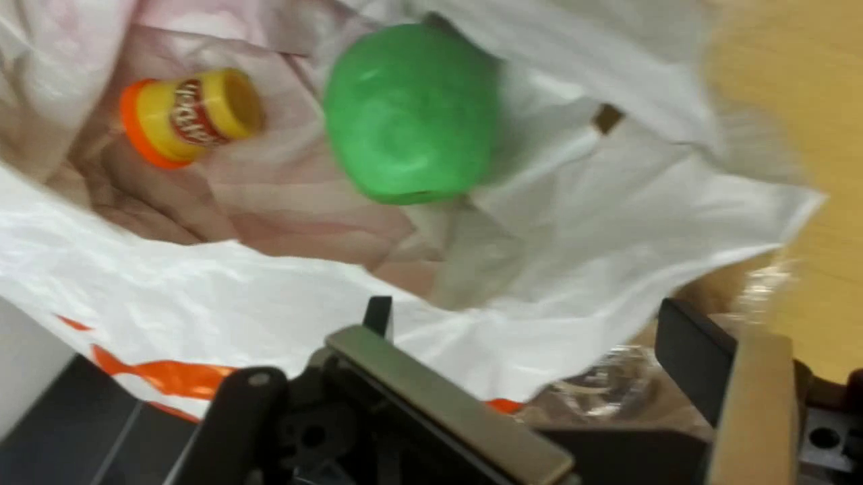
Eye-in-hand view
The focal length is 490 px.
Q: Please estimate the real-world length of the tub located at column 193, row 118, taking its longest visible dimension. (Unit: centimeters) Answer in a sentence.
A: The estimated length of the tub located at column 193, row 118 is 7.0 cm.
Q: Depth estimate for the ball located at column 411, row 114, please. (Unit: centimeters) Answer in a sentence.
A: The z-distance from the camera to the ball located at column 411, row 114 is 19.3 cm.
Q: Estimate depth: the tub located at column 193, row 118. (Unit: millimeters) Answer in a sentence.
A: From where the picture was taken, the tub located at column 193, row 118 is about 255 mm away.
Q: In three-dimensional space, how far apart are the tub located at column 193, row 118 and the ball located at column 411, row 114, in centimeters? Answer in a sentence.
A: The Euclidean distance from the tub located at column 193, row 118 to the ball located at column 411, row 114 measures 13.2 cm.
